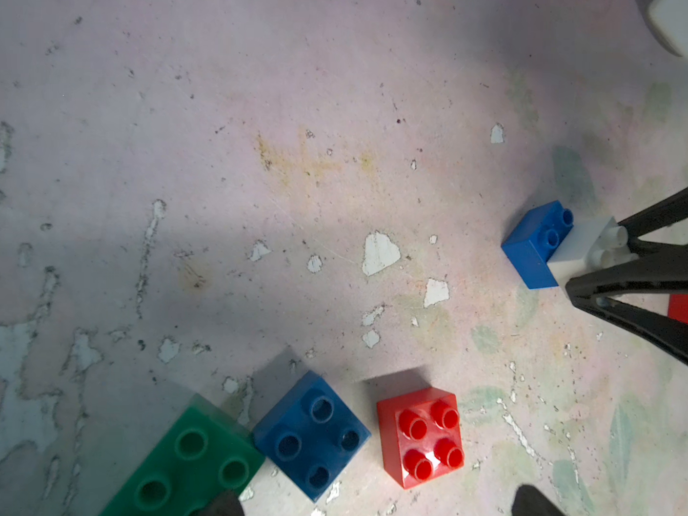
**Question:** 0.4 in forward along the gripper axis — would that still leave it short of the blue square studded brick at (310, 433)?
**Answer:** yes

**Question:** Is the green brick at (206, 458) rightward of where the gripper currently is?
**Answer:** no

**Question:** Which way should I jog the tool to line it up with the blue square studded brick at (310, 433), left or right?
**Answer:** Left, that's it.

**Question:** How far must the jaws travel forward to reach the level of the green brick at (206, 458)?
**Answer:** 1.2 cm along the approach axis.

